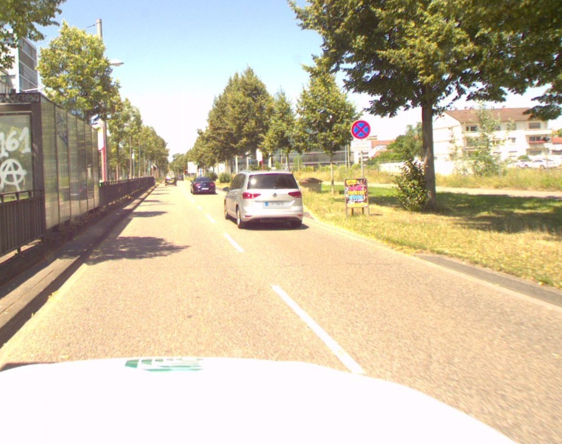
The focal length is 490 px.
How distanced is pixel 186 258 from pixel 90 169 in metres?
6.29

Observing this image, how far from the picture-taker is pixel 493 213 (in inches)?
707

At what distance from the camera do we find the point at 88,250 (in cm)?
900

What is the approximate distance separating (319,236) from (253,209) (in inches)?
68.6

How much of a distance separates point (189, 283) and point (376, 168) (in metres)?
45.3

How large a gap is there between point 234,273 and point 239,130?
41660mm

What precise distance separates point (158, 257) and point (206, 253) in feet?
3.49

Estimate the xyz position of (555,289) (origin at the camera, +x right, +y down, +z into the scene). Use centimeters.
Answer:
(306, 74, 682)

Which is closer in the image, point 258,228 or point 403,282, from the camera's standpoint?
point 403,282

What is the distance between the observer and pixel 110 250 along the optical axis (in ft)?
32.1

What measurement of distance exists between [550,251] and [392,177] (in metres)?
10.5

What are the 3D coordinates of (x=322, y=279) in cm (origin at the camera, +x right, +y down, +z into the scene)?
(52, 81, 761)

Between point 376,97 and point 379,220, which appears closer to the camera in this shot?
point 379,220

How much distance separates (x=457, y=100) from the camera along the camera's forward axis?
744 inches

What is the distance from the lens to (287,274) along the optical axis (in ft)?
25.7

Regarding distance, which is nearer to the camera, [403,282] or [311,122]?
[403,282]

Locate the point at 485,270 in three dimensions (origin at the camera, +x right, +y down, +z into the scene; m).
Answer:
(2.72, 0.63, 7.92)

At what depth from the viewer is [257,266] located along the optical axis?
8.46 meters

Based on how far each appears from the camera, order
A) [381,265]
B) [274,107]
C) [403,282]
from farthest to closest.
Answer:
1. [274,107]
2. [381,265]
3. [403,282]

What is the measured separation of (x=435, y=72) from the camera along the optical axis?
15330 millimetres

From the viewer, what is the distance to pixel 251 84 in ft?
153

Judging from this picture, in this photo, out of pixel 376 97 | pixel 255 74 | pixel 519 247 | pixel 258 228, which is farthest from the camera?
pixel 255 74

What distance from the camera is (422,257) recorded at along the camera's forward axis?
951cm
